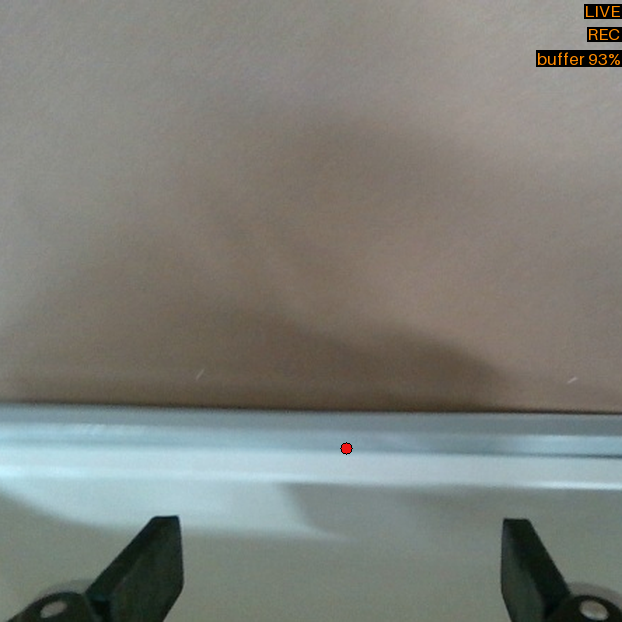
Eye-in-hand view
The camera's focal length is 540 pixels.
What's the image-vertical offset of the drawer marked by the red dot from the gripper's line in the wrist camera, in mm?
27 millimeters up

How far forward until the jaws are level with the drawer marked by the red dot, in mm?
13 millimeters

